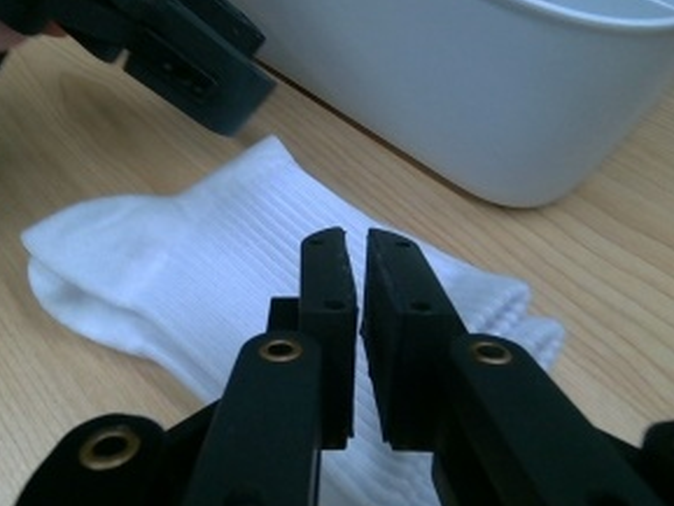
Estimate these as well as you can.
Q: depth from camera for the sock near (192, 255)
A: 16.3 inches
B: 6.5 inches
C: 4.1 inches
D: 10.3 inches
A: B
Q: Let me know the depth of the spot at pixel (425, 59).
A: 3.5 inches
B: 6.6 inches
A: B
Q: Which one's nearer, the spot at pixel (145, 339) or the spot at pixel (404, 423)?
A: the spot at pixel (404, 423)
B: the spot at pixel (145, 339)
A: A
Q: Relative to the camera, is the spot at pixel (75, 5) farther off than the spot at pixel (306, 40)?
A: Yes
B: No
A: B
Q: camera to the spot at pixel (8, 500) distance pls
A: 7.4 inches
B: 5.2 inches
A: B
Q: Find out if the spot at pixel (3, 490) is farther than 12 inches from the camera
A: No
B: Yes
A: A
